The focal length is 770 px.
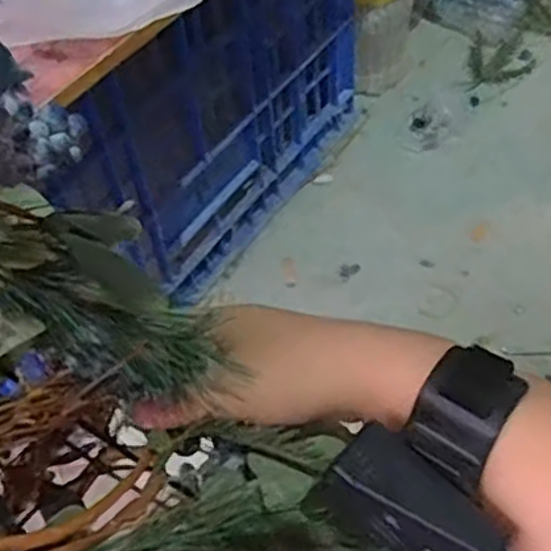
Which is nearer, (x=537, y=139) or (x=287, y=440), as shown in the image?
(x=287, y=440)

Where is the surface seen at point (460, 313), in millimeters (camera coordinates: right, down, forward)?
(208, 42, 879)

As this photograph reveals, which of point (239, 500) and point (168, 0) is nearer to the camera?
point (239, 500)

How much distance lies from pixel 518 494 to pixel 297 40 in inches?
26.93

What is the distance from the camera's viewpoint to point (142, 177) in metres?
0.72

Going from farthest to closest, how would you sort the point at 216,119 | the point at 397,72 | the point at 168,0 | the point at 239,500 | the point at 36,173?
the point at 397,72, the point at 216,119, the point at 168,0, the point at 239,500, the point at 36,173

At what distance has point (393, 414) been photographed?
1.097 feet

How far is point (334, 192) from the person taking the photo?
100.5 centimetres

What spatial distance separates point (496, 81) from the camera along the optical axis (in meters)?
1.14

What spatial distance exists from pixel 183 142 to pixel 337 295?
273 mm

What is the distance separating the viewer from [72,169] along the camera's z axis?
64.2 cm

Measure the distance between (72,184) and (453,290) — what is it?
18.43 inches

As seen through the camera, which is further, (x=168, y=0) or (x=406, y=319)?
(x=406, y=319)

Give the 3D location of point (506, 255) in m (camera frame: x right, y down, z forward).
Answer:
(0.276, -0.024, 0.933)

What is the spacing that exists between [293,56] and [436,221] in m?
0.28

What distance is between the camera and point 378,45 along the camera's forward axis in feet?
3.48

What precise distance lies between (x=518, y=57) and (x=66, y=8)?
2.787 ft

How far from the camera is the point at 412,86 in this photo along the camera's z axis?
1140 millimetres

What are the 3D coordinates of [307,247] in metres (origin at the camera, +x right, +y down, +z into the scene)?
(0.039, -0.034, 0.949)

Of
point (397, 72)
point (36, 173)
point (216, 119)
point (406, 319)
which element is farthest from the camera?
point (397, 72)

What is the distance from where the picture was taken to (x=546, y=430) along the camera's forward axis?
311 millimetres

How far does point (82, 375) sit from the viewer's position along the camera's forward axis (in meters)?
0.30

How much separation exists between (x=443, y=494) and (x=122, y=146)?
0.47m
